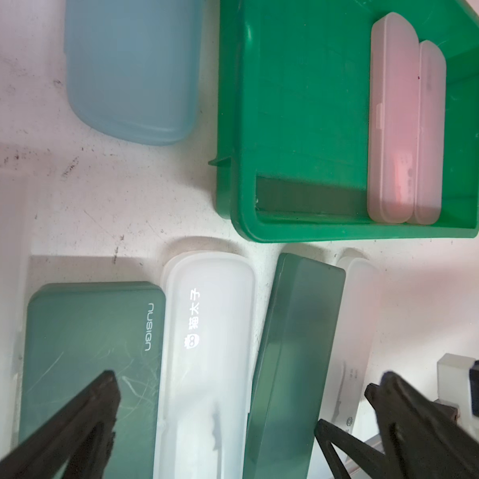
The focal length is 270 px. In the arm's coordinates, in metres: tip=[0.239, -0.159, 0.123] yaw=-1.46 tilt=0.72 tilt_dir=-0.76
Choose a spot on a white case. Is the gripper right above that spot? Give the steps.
White case: pixel (206, 331)
Where the gripper would land: (167, 317)
Offset right in the picture ~ 0.029 m
Offset up in the picture ~ -0.016 m
Picture right, in the arm's axes = (cos(yaw), sin(yaw)) = (cos(-1.46), sin(-1.46)) = (0.111, -0.994)
Picture up, in the arm's axes = (-sin(yaw), cos(yaw)) = (0.994, 0.111)
Move = offset right * picture right + offset up * picture up = 0.029 * (0.111, -0.994) + (-0.016) * (0.994, 0.111) = (-0.013, -0.031) m
New position = tip + move = (0.239, -0.159) + (-0.013, -0.031) = (0.226, -0.190) m
Distance to move = sqrt((-0.013)**2 + (-0.031)**2) = 0.034 m
Lined up (within 0.02 m)? 0.034 >= 0.02, so no
